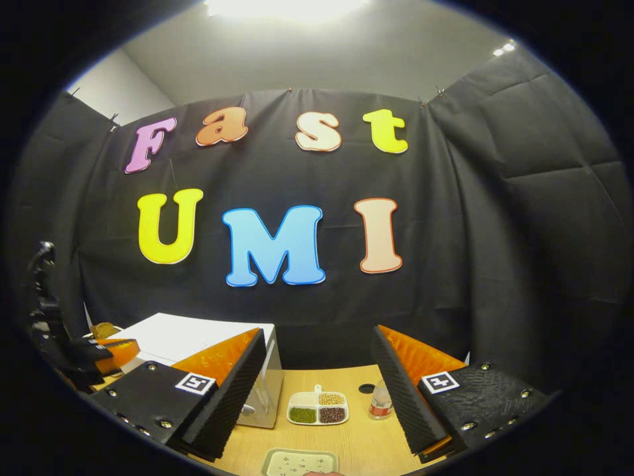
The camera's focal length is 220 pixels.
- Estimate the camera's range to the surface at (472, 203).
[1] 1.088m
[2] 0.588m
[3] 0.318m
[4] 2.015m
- 2
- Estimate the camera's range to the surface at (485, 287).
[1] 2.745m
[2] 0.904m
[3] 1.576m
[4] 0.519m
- 4
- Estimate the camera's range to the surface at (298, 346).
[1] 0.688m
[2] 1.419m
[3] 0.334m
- 1
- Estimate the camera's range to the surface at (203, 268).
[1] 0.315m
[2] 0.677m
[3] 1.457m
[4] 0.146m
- 2
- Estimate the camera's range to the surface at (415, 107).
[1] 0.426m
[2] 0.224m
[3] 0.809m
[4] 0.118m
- 3
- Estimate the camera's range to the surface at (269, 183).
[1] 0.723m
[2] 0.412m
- 1
